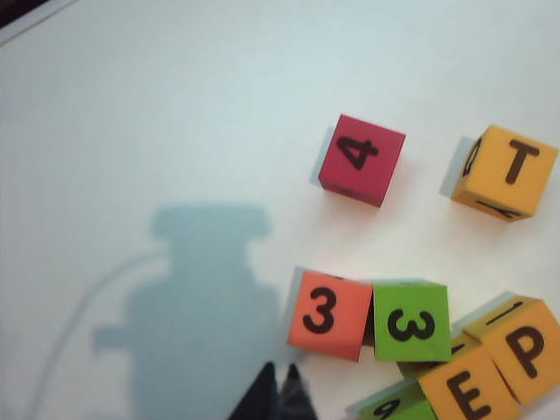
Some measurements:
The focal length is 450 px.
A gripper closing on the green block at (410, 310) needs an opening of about 0.050m.
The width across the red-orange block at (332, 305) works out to 0.049m.
